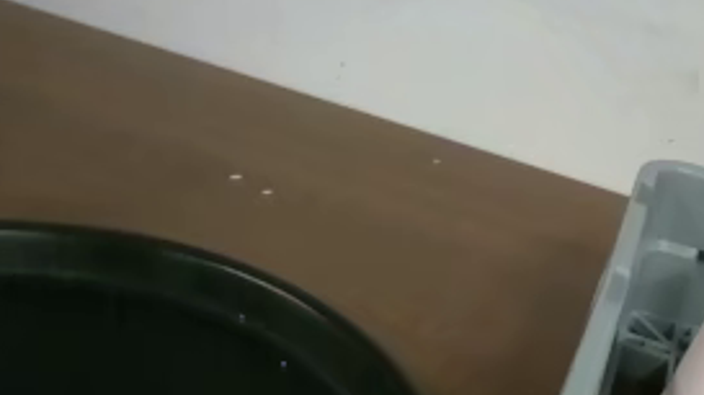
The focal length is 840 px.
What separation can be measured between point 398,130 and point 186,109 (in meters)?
0.154

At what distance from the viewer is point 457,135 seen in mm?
660

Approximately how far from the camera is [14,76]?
666 mm

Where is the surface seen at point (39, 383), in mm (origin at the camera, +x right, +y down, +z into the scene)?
(-124, 76, 367)

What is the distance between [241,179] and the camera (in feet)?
1.837

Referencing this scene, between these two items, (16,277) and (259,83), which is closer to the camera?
(16,277)

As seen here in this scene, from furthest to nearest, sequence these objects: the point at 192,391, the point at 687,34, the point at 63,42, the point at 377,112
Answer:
the point at 63,42
the point at 377,112
the point at 687,34
the point at 192,391

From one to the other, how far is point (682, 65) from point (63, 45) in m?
0.486

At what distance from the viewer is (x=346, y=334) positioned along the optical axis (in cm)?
38.4

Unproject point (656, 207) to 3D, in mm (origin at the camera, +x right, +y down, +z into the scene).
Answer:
(150, 4, 397)

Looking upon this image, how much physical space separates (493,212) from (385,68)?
17.0 cm

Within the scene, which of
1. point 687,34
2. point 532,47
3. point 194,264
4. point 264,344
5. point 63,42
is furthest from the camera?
point 63,42

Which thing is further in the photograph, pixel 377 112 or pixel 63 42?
pixel 63 42

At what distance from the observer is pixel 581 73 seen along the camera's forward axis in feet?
1.953

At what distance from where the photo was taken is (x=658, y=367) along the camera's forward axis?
1.288ft

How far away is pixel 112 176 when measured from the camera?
54.5 centimetres

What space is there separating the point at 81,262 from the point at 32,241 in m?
0.024

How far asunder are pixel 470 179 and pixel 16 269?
297 millimetres

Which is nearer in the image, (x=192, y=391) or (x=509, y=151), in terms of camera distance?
(x=192, y=391)

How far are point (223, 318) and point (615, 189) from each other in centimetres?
33.2

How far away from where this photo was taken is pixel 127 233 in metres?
0.442

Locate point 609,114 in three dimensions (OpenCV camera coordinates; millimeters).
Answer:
(188, -61, 595)

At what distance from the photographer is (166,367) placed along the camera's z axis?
1.250 ft
